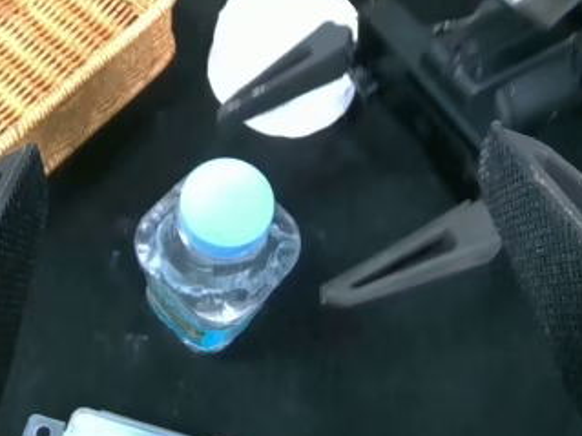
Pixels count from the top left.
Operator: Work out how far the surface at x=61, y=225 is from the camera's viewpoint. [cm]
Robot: 34.1
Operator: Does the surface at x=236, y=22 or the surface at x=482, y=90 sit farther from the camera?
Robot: surface at x=236, y=22
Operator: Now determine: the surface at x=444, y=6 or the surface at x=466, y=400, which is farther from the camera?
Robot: surface at x=444, y=6
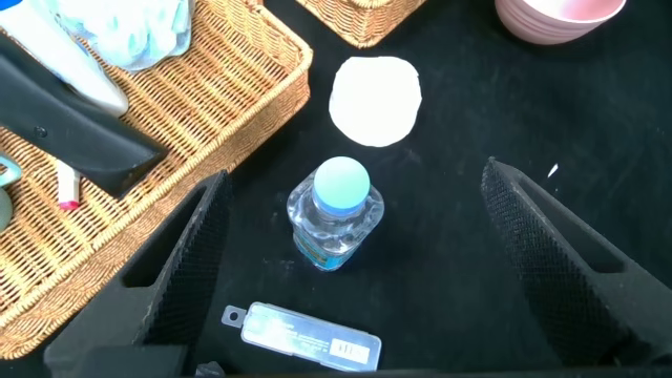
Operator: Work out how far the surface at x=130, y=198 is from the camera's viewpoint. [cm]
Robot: 33.3
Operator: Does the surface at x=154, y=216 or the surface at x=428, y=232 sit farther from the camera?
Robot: surface at x=428, y=232
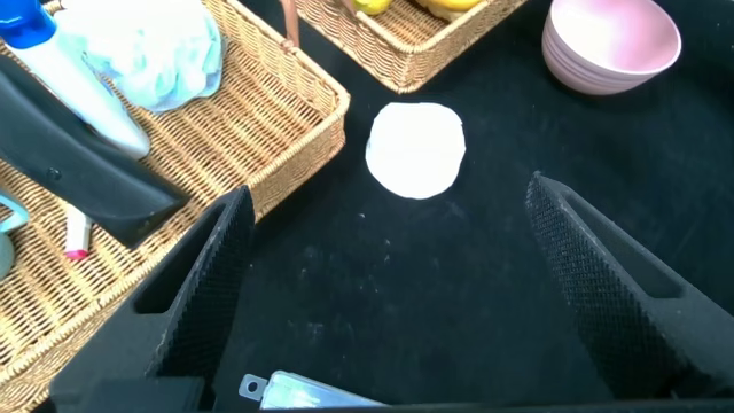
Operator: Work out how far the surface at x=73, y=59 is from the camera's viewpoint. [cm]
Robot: 25.9
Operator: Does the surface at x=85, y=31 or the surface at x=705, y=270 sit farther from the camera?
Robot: surface at x=705, y=270
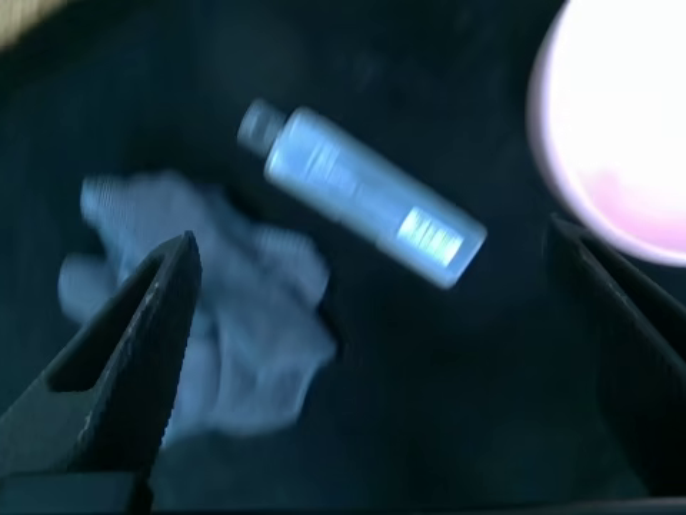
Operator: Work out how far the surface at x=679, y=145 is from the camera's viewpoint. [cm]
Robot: 24.0
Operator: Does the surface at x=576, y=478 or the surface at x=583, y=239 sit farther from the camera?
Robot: surface at x=576, y=478
